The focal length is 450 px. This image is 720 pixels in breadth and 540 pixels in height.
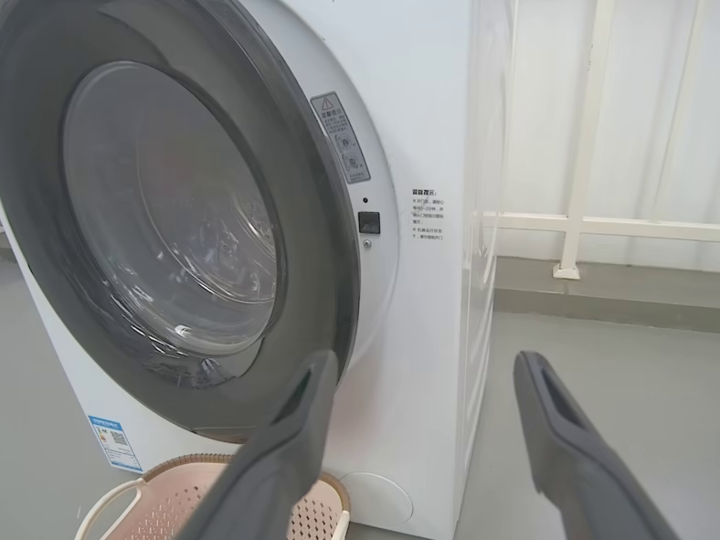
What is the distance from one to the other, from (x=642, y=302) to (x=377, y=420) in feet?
3.16

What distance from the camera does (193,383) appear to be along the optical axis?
564mm

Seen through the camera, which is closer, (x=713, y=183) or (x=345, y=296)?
(x=345, y=296)

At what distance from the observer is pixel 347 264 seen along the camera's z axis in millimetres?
368

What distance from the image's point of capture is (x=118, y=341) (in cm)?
58.8

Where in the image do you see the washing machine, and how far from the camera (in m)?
(428,100), 0.376 m

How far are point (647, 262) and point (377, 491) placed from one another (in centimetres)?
117.1

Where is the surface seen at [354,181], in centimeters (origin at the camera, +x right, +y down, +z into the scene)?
(-0.5, -8.7, 44.8)

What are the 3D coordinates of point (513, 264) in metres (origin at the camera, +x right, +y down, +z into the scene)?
(0.478, -0.017, 1.356)

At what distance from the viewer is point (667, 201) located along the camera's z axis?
1162 millimetres

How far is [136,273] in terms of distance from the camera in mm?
609

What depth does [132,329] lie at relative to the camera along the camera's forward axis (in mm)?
584

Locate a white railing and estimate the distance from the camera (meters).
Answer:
[585, 117], 1.049 meters

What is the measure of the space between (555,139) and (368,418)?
98.6 centimetres

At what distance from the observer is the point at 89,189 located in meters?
0.57

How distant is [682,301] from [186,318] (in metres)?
1.24

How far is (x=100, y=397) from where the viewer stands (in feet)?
2.33

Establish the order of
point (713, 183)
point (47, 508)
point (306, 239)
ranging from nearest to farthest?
point (306, 239)
point (47, 508)
point (713, 183)

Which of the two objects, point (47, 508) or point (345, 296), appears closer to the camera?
point (345, 296)
